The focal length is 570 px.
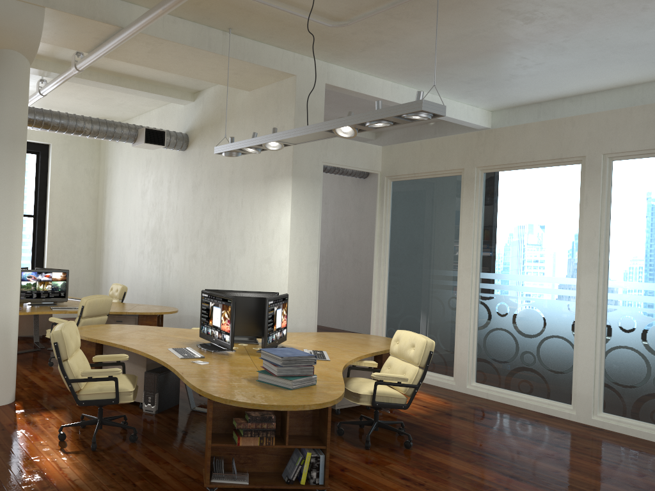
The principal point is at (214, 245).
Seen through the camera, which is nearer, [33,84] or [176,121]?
[33,84]

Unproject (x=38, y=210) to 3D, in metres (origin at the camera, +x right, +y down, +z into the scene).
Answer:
(-4.00, -0.81, 12.88)

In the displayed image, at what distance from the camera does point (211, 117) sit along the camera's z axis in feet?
31.0

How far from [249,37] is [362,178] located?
628cm

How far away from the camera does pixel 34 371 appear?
7572 millimetres

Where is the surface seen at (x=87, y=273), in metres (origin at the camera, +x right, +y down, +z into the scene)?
(-2.98, 0.67, 13.34)

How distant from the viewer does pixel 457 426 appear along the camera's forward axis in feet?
19.3

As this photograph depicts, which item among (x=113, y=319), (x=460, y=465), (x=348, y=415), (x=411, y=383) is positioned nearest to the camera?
(x=460, y=465)

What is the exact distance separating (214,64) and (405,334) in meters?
4.17

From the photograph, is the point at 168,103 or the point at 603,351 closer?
the point at 603,351

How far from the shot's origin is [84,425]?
16.5ft

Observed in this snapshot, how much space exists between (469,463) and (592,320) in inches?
101

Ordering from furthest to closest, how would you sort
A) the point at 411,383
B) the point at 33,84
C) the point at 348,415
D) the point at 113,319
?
the point at 33,84 > the point at 113,319 > the point at 348,415 > the point at 411,383

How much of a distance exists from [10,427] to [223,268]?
443cm

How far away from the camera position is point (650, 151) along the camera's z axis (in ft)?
19.0

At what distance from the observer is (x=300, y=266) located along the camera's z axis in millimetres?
7800

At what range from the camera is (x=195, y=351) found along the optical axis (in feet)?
17.5

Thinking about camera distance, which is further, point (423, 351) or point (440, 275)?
point (440, 275)

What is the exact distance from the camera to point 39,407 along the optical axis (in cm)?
592

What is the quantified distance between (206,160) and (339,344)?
4377mm

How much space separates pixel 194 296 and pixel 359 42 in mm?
4763

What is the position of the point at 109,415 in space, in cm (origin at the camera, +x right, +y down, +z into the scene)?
(-106, 172, 576)

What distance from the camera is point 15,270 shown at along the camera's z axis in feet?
19.7
